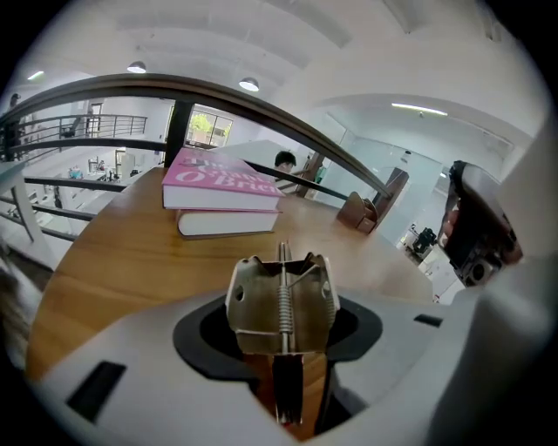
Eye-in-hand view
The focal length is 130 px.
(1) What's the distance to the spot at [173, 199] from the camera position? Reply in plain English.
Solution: The distance between the lens and the spot at [173, 199] is 4.9 inches.
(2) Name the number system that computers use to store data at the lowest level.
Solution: Computers store data using the binary number system.
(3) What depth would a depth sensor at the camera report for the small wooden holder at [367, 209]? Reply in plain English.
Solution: Relative to the camera, the small wooden holder at [367, 209] sits at a depth of 19.3 inches.
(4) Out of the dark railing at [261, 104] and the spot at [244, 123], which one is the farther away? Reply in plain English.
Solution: From the camera's viewpoint, the farther of the dark railing at [261, 104] and the spot at [244, 123] is the spot at [244, 123].
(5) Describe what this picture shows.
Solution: A wide-angle view from a gripper shows two stacked books and a small brown holder on a wooden table beside a dark railing, with a bright white indoor space beyond.
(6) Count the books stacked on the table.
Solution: There are two books in the stack.
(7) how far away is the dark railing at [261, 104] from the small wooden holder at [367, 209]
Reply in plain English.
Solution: Going straight from the small wooden holder at [367, 209] to the dark railing at [261, 104] covers 22.2 inches.
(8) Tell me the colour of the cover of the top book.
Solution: The top book's cover is pink.
